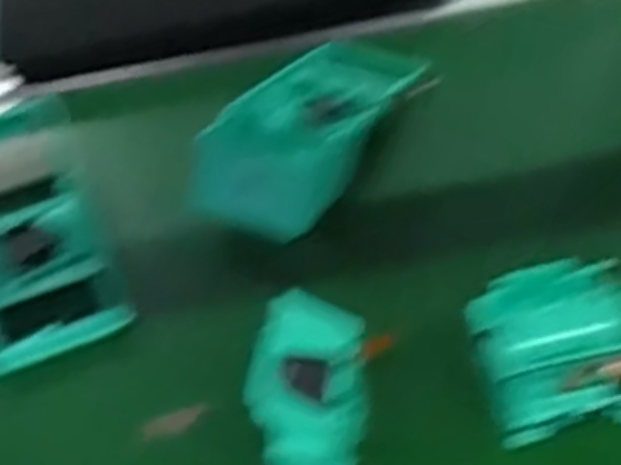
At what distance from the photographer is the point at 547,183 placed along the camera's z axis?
2.023 ft

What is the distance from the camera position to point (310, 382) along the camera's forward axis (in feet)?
1.435

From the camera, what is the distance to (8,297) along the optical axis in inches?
22.10

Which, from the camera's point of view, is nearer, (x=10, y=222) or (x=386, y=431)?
(x=386, y=431)

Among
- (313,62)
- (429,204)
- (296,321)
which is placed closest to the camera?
(296,321)

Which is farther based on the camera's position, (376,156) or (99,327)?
(376,156)

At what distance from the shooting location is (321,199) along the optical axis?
0.594 m

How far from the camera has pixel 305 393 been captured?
43.6 centimetres

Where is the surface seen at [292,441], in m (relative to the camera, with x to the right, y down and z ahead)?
(-0.008, 0.094, 0.433)

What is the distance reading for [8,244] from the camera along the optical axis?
1.933 feet

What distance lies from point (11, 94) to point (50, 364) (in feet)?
0.894

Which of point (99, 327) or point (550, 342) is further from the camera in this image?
point (99, 327)

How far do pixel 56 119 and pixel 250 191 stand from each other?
6.70 inches

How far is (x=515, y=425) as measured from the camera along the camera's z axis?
484 mm

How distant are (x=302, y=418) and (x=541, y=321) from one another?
0.461ft

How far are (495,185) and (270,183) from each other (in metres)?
0.150

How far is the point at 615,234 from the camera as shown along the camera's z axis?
576 mm

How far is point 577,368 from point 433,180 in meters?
0.197

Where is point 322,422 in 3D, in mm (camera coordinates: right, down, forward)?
(6, 86, 432)

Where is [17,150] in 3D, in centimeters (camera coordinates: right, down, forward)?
(-19.7, -5.5, 64.6)

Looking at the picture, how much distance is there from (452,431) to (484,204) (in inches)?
6.72

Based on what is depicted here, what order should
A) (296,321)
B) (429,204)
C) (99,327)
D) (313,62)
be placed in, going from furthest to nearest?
(313,62) → (429,204) → (99,327) → (296,321)

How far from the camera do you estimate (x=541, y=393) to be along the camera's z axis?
1.573ft
